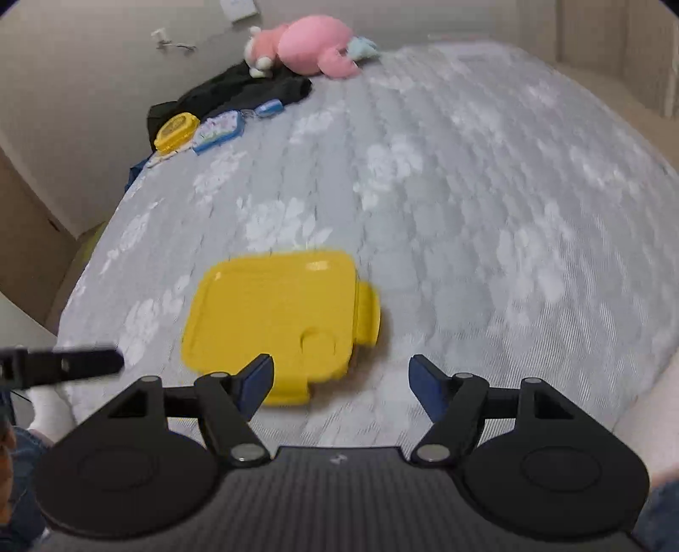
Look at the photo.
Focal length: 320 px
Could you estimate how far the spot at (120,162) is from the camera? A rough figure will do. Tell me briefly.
Estimated at 139 centimetres.
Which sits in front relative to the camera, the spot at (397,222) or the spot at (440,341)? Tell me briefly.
Pretty sure it's the spot at (440,341).
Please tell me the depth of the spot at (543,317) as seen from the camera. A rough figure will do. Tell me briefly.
It's 30 centimetres away.
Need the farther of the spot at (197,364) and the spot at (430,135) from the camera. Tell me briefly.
The spot at (430,135).
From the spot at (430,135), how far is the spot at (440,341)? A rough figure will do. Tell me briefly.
Just about 41 centimetres.
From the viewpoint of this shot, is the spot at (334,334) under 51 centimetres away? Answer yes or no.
yes
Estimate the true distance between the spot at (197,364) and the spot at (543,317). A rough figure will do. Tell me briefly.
Roughly 37 centimetres.
